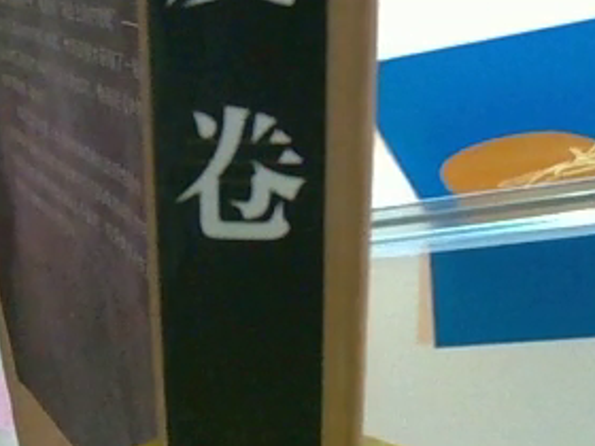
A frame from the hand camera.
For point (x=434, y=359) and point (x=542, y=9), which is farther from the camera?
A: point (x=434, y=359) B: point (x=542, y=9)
A
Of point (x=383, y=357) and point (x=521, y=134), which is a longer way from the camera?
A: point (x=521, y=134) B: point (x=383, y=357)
B
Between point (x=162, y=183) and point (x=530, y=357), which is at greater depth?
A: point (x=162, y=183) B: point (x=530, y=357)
B
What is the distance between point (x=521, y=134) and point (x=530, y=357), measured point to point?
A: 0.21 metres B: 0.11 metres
A
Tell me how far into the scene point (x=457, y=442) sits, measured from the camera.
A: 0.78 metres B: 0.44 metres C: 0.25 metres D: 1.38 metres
A
